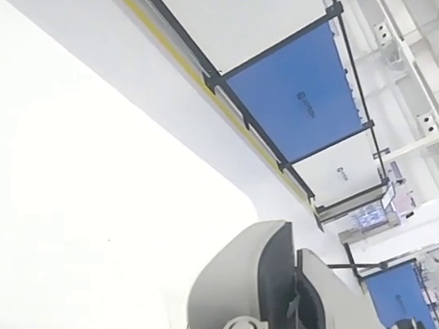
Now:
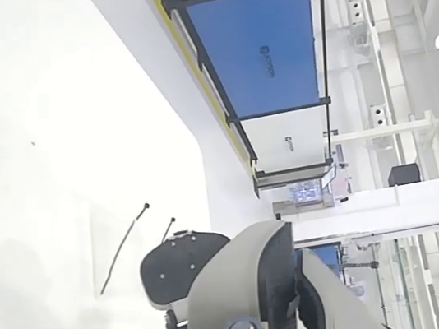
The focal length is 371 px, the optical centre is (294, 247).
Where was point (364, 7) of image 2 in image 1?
[390, 27]
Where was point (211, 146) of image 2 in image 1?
[271, 195]
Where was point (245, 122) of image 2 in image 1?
[296, 165]
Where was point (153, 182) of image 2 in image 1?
[214, 245]
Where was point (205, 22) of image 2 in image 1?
[245, 88]
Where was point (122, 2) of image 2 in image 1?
[172, 92]
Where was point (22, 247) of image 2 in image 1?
[108, 328]
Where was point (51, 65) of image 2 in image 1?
[112, 170]
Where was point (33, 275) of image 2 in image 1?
out of view
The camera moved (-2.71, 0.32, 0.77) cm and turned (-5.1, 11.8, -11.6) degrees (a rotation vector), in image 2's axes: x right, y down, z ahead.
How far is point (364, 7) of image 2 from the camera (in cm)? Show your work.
Match in image 1: (390, 27)
Lens distortion: small
Without the rotation = (390, 27) rotated by (5.1, -11.8, 11.6) degrees = (361, 8)
Disparity in x = 361 - 364 = -3 px, too small to triangulate
Depth ~ 509.7 cm
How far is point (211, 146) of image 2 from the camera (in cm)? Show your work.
Match in image 1: (271, 195)
Lens distortion: small
Without the rotation = (271, 195) rotated by (5.1, -11.8, 11.6) degrees = (207, 147)
Disparity in x = 207 - 211 = -4 px, too small to triangulate
Depth ~ 258.9 cm
